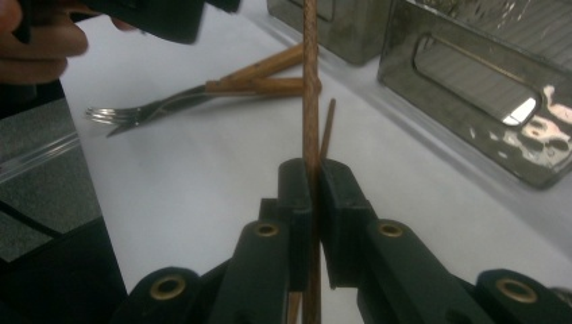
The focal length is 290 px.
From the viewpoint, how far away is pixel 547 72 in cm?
14.8

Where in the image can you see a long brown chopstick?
(310, 81)

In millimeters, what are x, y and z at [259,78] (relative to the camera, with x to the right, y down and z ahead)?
(-22, -71, 251)

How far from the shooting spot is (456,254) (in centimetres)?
17.0

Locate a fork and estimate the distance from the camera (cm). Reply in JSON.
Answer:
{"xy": [135, 115], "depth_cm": 25.6}

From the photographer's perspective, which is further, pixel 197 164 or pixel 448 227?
pixel 197 164

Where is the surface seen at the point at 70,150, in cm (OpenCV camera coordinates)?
(-84.5, -4.5, 114.5)

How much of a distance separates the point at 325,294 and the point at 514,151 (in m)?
0.149

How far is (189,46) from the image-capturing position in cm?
31.7

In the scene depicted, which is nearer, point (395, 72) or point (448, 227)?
point (448, 227)

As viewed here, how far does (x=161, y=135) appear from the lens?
24.3cm

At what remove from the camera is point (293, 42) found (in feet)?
1.014

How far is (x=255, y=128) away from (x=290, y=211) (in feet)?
0.574

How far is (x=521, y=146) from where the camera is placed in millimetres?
180

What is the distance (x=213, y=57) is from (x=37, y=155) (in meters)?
1.228

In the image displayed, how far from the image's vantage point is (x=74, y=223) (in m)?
0.955

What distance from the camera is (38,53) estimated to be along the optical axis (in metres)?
0.171

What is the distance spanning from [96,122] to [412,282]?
11.32 inches

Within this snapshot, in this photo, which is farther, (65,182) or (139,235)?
(65,182)
